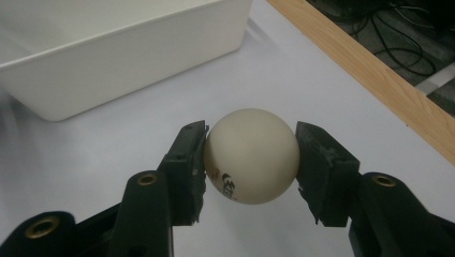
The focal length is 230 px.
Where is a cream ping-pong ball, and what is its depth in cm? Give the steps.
Position in the image: (250, 156)
Edge pixels: (204, 156), (298, 156)
Size in the image = 298 - 204 = 94 px
Real size: about 3.7 cm
Distance from the camera = focal length * real size / size in the image = 230 * 3.7 / 94 = 9.1 cm
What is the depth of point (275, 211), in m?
0.235
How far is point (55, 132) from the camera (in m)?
0.256
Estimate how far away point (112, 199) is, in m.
0.227
